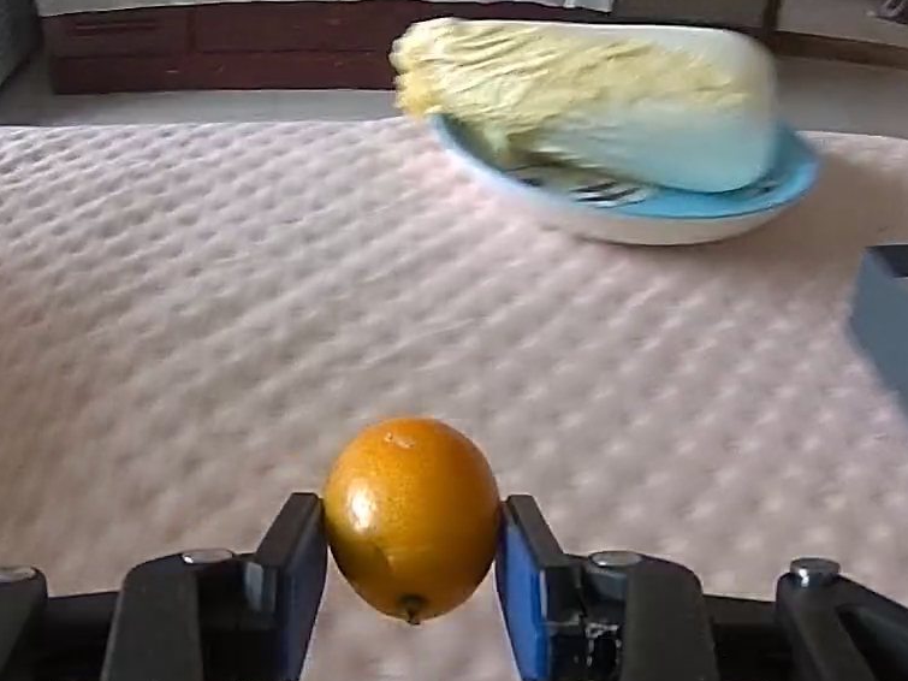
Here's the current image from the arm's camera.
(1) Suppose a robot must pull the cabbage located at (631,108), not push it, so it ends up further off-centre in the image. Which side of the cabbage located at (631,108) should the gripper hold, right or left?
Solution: right
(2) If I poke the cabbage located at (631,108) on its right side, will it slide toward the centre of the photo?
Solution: yes
